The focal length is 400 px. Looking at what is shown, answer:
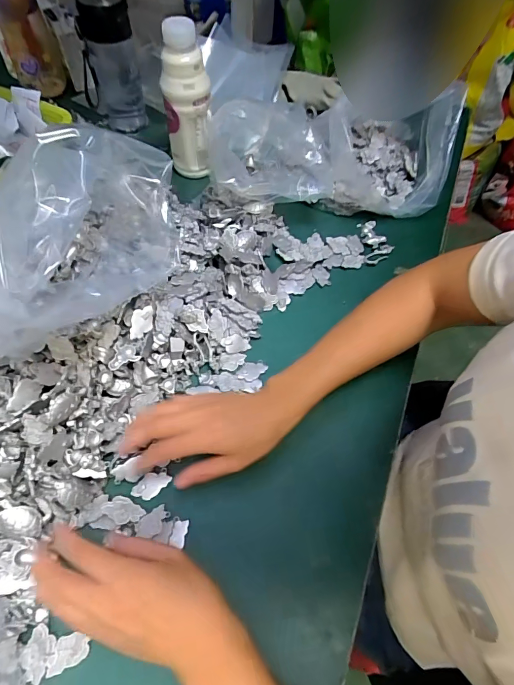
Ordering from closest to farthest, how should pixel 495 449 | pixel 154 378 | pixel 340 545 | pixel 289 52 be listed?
pixel 495 449, pixel 340 545, pixel 154 378, pixel 289 52

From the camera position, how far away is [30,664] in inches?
12.09

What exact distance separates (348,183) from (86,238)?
15.01 inches

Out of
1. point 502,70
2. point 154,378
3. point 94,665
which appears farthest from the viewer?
point 502,70

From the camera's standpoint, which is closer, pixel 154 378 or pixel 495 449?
pixel 495 449

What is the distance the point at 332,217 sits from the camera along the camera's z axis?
0.593 metres

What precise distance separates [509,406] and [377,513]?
0.623ft

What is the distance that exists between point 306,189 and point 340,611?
47.7 cm

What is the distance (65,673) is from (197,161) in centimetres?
63.2

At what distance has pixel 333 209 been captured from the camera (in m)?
0.596

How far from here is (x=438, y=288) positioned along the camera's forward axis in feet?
1.255

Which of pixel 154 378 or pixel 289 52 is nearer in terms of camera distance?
pixel 154 378

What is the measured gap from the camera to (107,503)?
367mm

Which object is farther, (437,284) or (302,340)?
(302,340)

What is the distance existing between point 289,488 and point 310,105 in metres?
0.677

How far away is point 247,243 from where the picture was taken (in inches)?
21.09

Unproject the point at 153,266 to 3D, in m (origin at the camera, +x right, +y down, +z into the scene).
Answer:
(-0.122, -0.090, 0.468)

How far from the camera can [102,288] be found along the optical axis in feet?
1.387

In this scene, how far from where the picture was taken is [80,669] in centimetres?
31.0

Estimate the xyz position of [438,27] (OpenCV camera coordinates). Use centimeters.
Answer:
(53.9, -93.4, 117.4)

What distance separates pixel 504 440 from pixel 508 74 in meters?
1.528

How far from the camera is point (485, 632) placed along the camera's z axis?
224 millimetres

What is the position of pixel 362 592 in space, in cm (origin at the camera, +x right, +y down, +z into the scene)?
(9.3, 22.0, 34.8)
